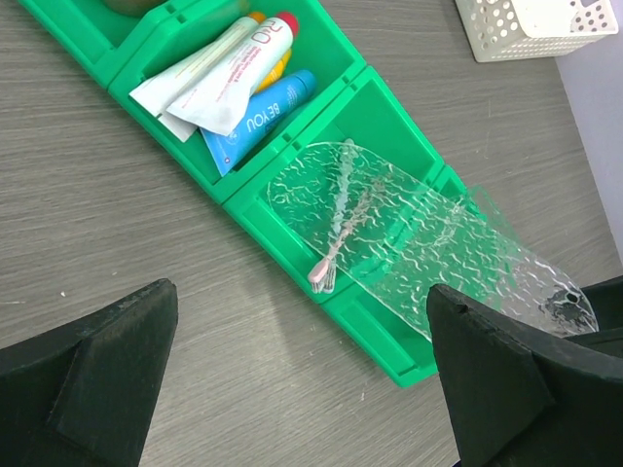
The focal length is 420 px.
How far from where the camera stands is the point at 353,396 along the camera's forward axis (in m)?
0.402

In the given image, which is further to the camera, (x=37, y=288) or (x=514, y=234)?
(x=514, y=234)

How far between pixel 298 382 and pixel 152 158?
0.760 ft

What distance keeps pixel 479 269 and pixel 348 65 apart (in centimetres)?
21.2

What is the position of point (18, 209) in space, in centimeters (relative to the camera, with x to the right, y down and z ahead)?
(-20.6, -1.7, 29.1)

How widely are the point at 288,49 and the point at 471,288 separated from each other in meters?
0.254

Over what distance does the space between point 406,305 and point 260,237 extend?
13.0 cm

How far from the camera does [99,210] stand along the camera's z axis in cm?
31.8

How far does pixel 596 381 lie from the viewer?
0.061 m

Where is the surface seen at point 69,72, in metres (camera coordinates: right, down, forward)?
(-0.189, -0.126, 0.325)

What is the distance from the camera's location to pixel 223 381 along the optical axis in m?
0.341

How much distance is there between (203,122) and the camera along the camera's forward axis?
0.298 meters

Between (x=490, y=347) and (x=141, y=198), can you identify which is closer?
(x=490, y=347)

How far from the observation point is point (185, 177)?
0.357 m

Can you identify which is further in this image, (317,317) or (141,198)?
(317,317)

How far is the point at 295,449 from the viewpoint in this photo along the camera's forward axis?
14.26 inches

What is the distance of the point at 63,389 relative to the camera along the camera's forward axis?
7.8cm

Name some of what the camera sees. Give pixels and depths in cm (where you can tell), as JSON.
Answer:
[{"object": "bright green bin", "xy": [373, 332], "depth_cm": 37.8}, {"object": "red-capped white tube", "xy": [235, 74], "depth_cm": 31.6}, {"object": "blue tube", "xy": [260, 117], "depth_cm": 33.6}, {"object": "clear tray", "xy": [440, 244]}, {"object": "grey streaked table", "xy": [42, 176], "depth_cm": 30.2}]
